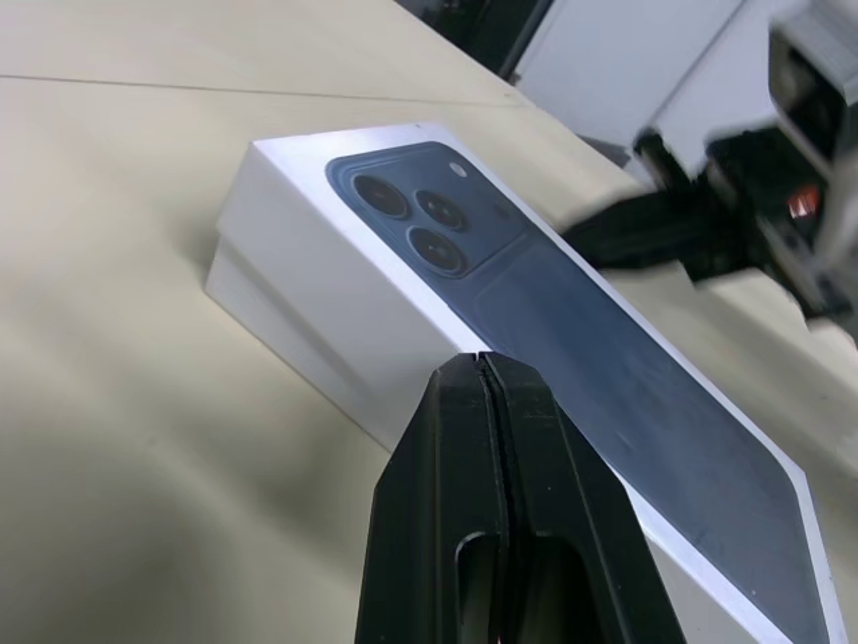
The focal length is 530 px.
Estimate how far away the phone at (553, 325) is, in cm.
13.4
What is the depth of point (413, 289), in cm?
10.9
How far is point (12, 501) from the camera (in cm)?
8.5
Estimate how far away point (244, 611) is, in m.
0.089
